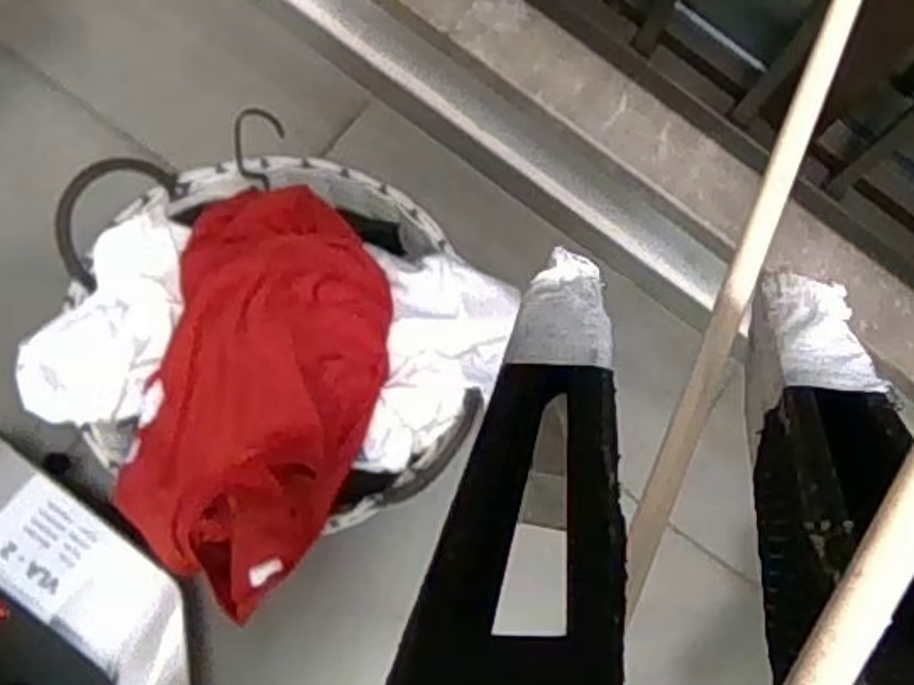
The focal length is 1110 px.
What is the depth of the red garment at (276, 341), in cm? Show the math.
Physical size ≈ 37.8 cm
Edges: (209, 578), (317, 199)
Size in pixels = √((317 − 209)² + (578 − 199)²) = 394 px
Depth = focal length × physical size / size in pixels = 1110 × 37.8 / 394 = 106.5 cm
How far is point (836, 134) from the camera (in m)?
1.181
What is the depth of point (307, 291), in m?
1.035
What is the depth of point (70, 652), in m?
1.066
